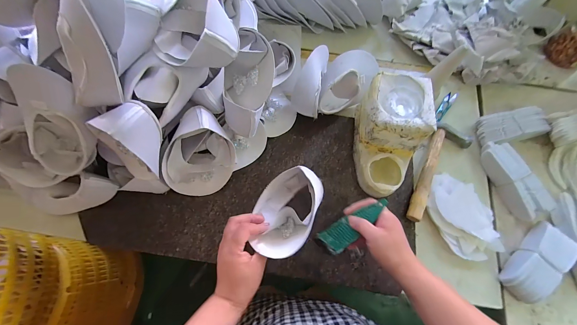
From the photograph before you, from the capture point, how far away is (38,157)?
0.377 meters

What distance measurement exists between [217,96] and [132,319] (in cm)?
115.5

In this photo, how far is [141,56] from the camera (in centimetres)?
37.2

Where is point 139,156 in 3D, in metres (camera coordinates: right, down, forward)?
(-0.206, -0.009, 0.338)

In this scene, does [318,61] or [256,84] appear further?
[318,61]

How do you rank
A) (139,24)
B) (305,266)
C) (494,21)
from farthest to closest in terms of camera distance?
(494,21) → (305,266) → (139,24)

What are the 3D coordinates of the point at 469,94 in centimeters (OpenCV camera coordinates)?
(43.1, -16.2, 58.1)

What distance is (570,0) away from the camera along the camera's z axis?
58.3 cm

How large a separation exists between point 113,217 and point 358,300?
35.11 inches

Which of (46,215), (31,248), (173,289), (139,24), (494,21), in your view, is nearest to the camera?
(139,24)

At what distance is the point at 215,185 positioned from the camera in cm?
47.4

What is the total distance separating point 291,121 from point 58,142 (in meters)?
0.429

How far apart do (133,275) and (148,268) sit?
66 millimetres

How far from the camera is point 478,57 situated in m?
0.544

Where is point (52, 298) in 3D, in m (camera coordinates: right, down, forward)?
(-0.752, 0.434, 0.777)

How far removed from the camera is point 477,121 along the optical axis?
537mm

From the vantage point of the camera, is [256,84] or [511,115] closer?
[256,84]

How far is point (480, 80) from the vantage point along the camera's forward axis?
1.826 feet

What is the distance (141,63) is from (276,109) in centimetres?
25.8

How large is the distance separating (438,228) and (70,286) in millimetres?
1107

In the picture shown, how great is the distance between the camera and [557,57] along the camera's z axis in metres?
0.612

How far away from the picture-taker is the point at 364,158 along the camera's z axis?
47.3 centimetres

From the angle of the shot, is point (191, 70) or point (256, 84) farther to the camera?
point (256, 84)
